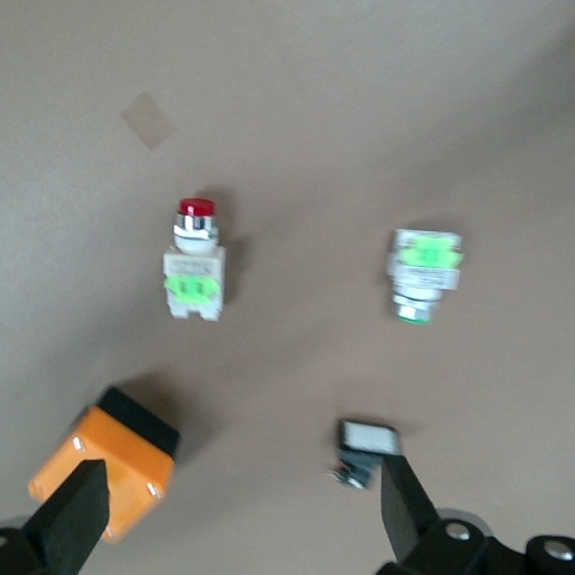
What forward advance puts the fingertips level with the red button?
5.8 in
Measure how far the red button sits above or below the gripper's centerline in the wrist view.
up: 4.2 in
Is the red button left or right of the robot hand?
left
